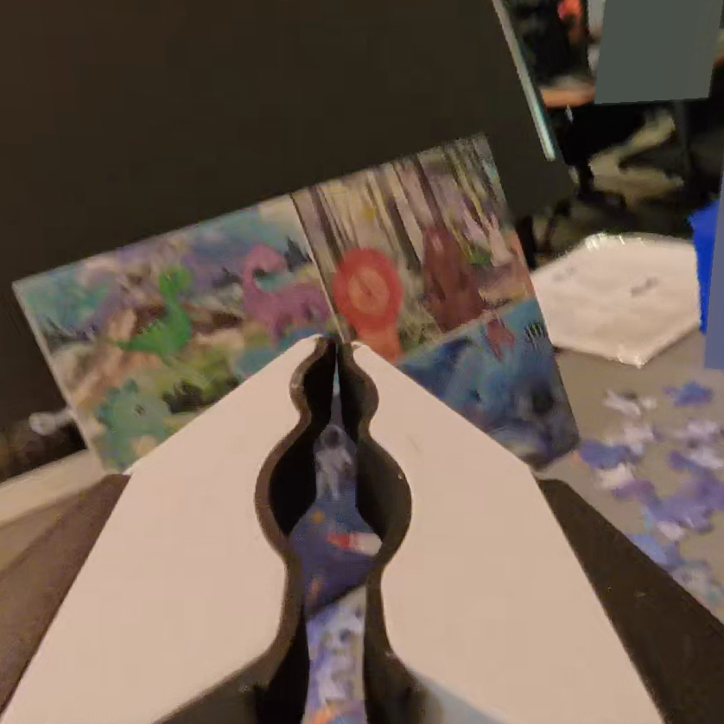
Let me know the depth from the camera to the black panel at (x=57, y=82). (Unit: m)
around 0.374 m
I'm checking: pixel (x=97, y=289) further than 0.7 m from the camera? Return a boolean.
false
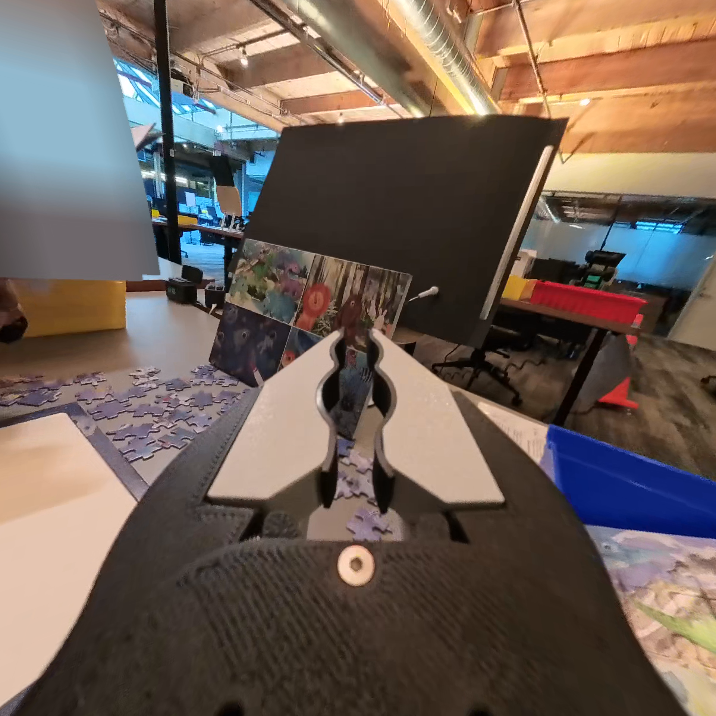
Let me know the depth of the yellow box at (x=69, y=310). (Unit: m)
around 0.517 m
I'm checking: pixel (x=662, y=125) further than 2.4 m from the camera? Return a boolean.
true
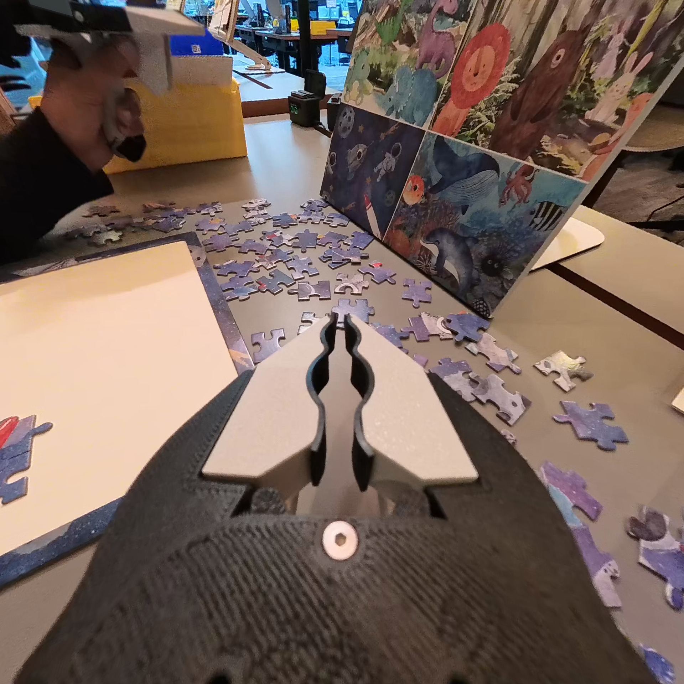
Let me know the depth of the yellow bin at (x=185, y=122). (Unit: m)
around 0.457 m
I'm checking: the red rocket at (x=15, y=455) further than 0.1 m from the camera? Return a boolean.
true
